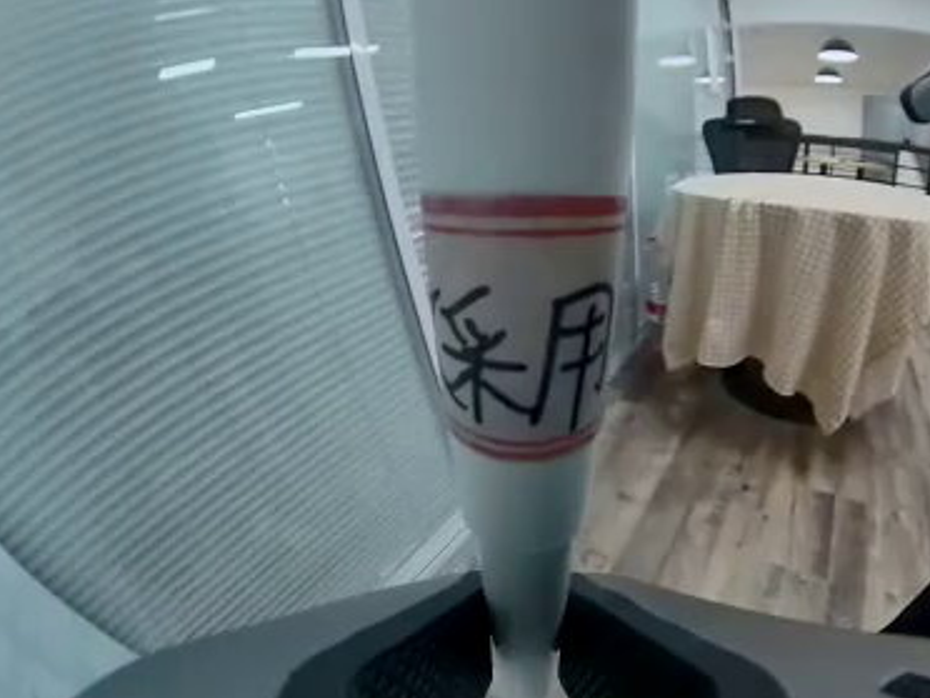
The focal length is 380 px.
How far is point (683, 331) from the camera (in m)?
1.163
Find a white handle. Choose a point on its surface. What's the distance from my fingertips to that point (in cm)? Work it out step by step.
Where the fingertips would meet: at (547, 563), depth ≈ 11.0 cm
White handle: at (518, 258), depth ≈ 4.6 cm
Ahead = object depth - fingertip depth = 4.6 - 11.0 = -6.4 cm
Right of the fingertips ≈ -0.8 cm
Down from the fingertips ≈ -7.0 cm
Straight-line distance = sqrt(ahead^2 + right^2 + down^2) = sqrt((-6.4)^2 + (-0.8)^2 + (-7.0)^2) = 9.5 cm
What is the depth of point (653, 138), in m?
1.411
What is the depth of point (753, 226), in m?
0.785
